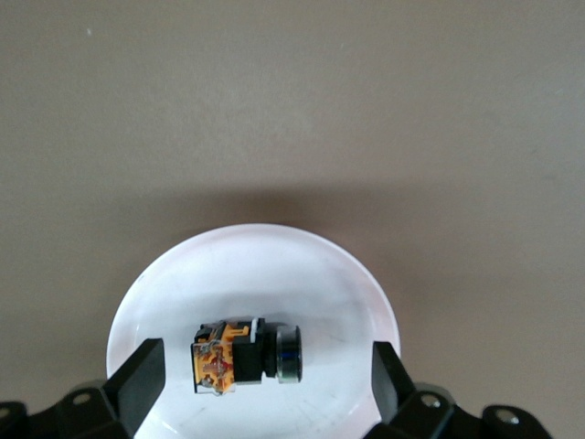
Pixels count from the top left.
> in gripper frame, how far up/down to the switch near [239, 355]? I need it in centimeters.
2.7 centimeters down
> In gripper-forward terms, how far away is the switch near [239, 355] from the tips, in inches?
1.9 inches
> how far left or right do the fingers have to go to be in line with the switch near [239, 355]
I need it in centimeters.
2.2 centimeters to the left
